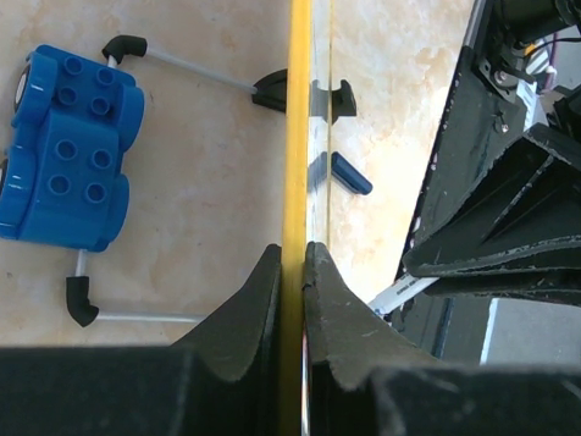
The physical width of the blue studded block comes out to 5.1 cm.
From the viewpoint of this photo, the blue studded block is 23.4 cm away.
